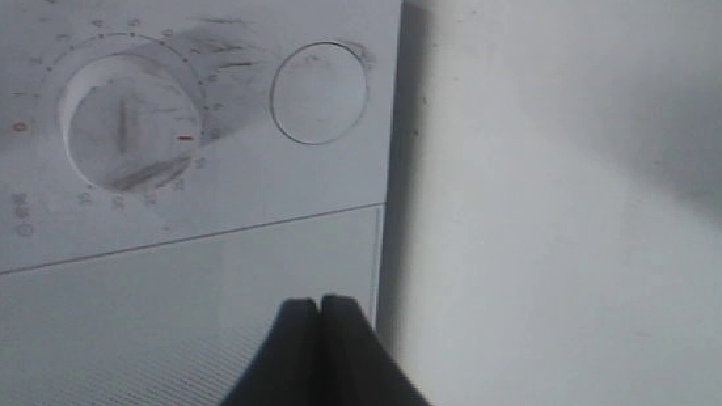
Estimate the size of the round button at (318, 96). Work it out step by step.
Physical size ≈ 3.5 cm
Opposite edges: (318, 42), (318, 144)
Size in the image = 144 - 42 = 102 px
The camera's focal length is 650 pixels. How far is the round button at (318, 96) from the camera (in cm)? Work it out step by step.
Depth = focal length × physical size / size in the image = 650 × 3.5 / 102 = 22.3 cm
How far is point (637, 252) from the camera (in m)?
0.16
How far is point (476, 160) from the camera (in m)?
0.22
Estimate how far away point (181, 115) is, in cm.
18.2
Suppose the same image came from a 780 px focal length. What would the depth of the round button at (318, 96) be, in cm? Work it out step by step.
Depth = focal length × physical size / size in the image = 780 × 3.5 / 102 = 26.8 cm
